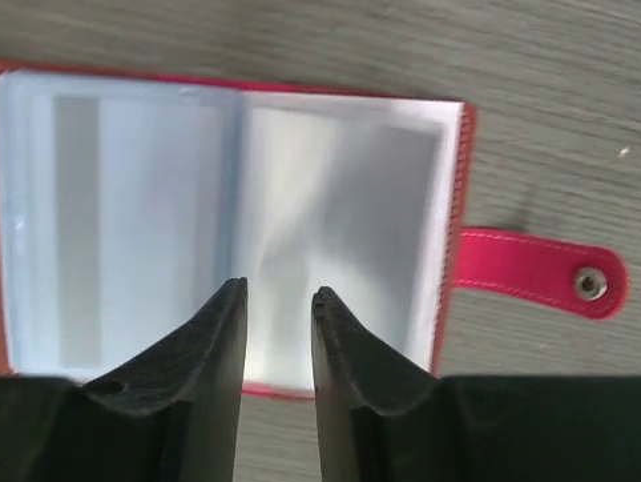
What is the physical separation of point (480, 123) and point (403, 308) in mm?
65

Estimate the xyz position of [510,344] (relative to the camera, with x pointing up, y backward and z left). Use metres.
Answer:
(-0.037, -0.192, -0.068)

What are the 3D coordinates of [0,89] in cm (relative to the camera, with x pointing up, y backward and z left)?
(4.3, -14.2, 9.2)

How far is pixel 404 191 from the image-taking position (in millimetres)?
167

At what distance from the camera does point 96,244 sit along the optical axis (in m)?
0.16

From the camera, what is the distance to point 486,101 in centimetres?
17.0

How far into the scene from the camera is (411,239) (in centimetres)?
17.1

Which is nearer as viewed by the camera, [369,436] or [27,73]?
[369,436]

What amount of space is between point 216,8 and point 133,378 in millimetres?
117

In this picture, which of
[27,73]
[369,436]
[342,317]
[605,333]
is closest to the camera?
[369,436]

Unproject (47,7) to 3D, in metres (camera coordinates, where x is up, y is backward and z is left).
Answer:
(0.069, -0.146, 0.081)

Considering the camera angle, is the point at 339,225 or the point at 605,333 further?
the point at 605,333

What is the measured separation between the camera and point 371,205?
167 millimetres

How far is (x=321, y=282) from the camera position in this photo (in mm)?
172

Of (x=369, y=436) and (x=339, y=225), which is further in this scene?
(x=339, y=225)

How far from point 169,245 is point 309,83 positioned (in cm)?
6.7

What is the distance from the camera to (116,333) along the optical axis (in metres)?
0.16

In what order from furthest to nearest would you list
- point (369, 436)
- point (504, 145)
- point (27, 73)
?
1. point (504, 145)
2. point (27, 73)
3. point (369, 436)

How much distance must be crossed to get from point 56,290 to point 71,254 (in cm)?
1.3

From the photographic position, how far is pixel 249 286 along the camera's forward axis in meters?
0.17

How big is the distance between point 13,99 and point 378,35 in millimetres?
110

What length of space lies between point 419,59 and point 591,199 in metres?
0.08

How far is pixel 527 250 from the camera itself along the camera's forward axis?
0.560 ft
